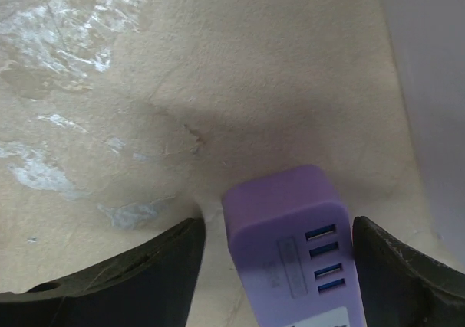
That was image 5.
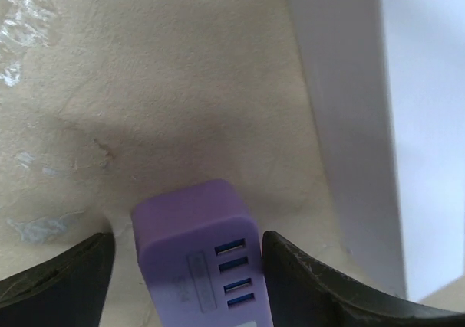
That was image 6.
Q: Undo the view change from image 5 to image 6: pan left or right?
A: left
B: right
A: A
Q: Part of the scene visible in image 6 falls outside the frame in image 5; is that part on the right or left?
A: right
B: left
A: A
